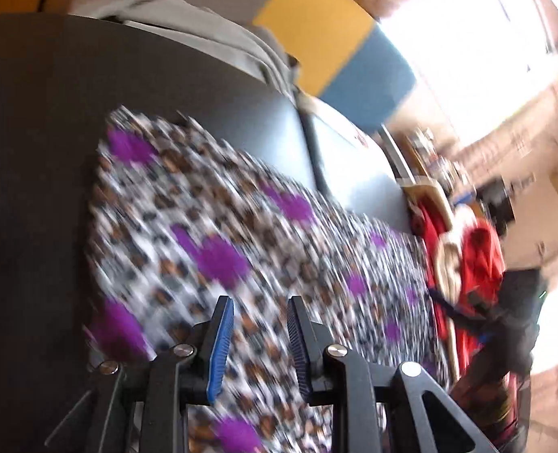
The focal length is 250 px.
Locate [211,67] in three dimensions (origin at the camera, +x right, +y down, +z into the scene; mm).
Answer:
(-96, -238, 306)

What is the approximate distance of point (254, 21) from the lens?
2.061 feet

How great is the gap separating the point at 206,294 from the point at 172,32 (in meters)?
0.595

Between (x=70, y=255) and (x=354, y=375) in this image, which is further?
(x=70, y=255)

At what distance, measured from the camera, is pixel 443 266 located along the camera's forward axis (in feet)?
1.427

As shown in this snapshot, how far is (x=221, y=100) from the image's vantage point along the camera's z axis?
10.69 inches

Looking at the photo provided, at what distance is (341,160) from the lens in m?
0.396

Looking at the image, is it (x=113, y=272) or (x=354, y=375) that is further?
(x=113, y=272)

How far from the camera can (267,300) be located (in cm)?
17.0

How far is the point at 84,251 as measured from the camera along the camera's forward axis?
11.0 cm

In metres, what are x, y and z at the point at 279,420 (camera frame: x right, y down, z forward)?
(0.002, 0.127, 0.128)

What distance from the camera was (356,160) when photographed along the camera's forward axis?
450 mm

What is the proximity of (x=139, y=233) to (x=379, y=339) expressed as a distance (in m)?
0.241

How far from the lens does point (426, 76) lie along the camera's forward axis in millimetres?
1098

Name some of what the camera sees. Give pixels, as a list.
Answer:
- black couch (24, 156)

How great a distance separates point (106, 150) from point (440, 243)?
22.63 inches

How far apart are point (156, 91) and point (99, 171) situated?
5.14 inches

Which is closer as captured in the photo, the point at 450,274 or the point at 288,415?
the point at 288,415
